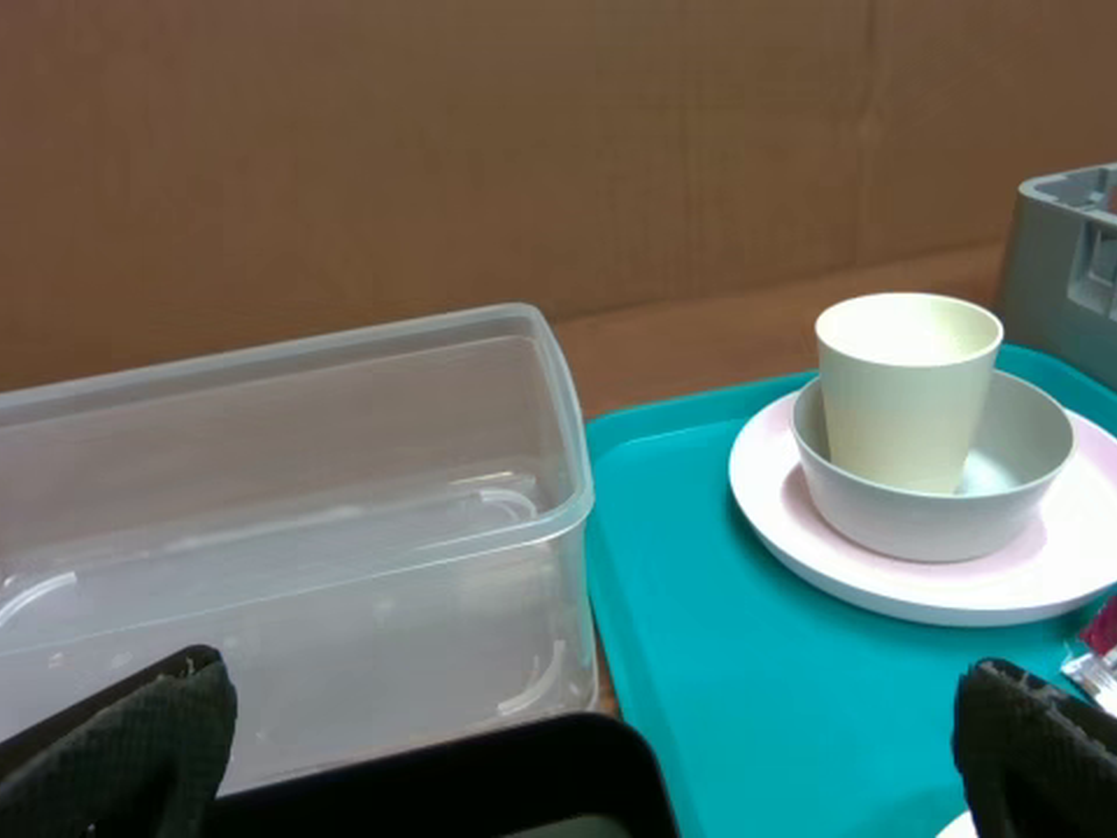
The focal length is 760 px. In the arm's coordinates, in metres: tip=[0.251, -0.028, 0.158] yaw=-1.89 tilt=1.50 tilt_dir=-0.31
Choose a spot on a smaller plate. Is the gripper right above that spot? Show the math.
Smaller plate: pixel (1090, 536)
Where the gripper would land: below the image
Error right in the image ≈ 0.197 m
Error up in the image ≈ 0.187 m
Image right, in the arm's axes = (cos(yaw), sin(yaw)) = (cos(-1.89), sin(-1.89)) = (-0.314, -0.949)
Image up, in the arm's axes = (-sin(yaw), cos(yaw)) = (0.949, -0.314)
Move = error right · image right + error up · image up = 0.197 · (-0.314, -0.949) + 0.187 · (0.949, -0.314) = (0.116, -0.246) m
New position = tip + move = (0.251, -0.028) + (0.116, -0.246) = (0.367, -0.274) m
Distance to move = √(0.116² + (-0.246)²) = 0.272 m
Lined up (within 0.02 m)? 0.272 ≥ 0.02, so no
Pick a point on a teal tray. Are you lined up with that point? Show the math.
Teal tray: pixel (785, 690)
Where the gripper would land: below the image
Error right in the image ≈ 0.055 m
Error up in the image ≈ 0.130 m
Image right, in the arm's axes = (cos(yaw), sin(yaw)) = (cos(-1.89), sin(-1.89)) = (-0.314, -0.949)
Image up, in the arm's axes = (-sin(yaw), cos(yaw)) = (0.949, -0.314)
Move = error right · image right + error up · image up = 0.055 · (-0.314, -0.949) + 0.130 · (0.949, -0.314) = (0.106, -0.093) m
New position = tip + move = (0.251, -0.028) + (0.106, -0.093) = (0.357, -0.121) m
Distance to move = √(0.106² + (-0.093)²) = 0.141 m
Lined up (within 0.02 m)? 0.141 ≥ 0.02, so no
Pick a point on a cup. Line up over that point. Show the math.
Cup: pixel (908, 345)
Where the gripper would land: below the image
Error right in the image ≈ 0.132 m
Error up in the image ≈ 0.243 m
Image right, in the arm's axes = (cos(yaw), sin(yaw)) = (cos(-1.89), sin(-1.89)) = (-0.314, -0.949)
Image up, in the arm's axes = (-sin(yaw), cos(yaw)) = (0.949, -0.314)
Move = error right · image right + error up · image up = 0.132 · (-0.314, -0.949) + 0.243 · (0.949, -0.314) = (0.189, -0.202) m
New position = tip + move = (0.251, -0.028) + (0.189, -0.202) = (0.440, -0.230) m
Distance to move = √(0.189² + (-0.202)²) = 0.277 m
Already lined up (within 0.02 m)? 0.277 ≥ 0.02, so no
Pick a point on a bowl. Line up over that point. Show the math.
Bowl: pixel (913, 524)
Where the gripper would land: below the image
Error right in the image ≈ 0.118 m
Error up in the image ≈ 0.182 m
Image right, in the arm's axes = (cos(yaw), sin(yaw)) = (cos(-1.89), sin(-1.89)) = (-0.314, -0.949)
Image up, in the arm's axes = (-sin(yaw), cos(yaw)) = (0.949, -0.314)
Move = error right · image right + error up · image up = 0.118 · (-0.314, -0.949) + 0.182 · (0.949, -0.314) = (0.136, -0.169) m
New position = tip + move = (0.251, -0.028) + (0.136, -0.169) = (0.387, -0.197) m
Distance to move = √(0.136² + (-0.169)²) = 0.217 m
Already lined up (within 0.02 m)? 0.217 ≥ 0.02, so no
